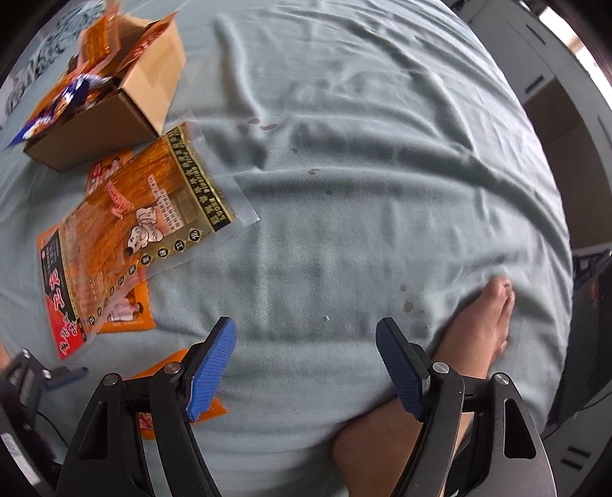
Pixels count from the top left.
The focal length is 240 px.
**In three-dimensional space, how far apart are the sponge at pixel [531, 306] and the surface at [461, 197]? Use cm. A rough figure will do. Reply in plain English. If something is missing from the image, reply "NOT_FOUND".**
NOT_FOUND

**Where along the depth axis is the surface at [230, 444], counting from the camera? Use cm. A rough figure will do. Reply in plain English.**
About 16 cm from the camera.

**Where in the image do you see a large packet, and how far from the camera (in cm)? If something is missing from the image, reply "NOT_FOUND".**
[130, 229], 16 cm

